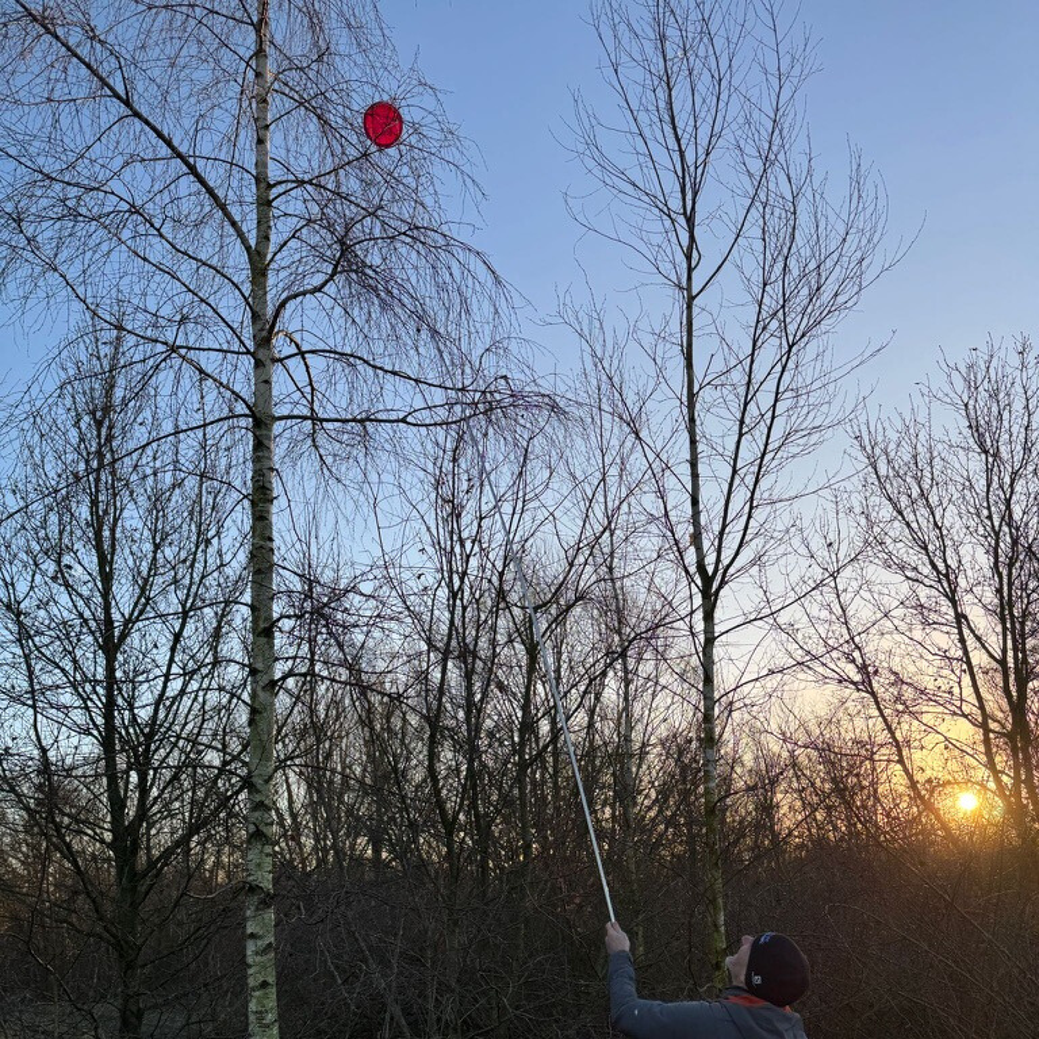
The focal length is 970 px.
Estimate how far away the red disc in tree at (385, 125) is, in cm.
557.8
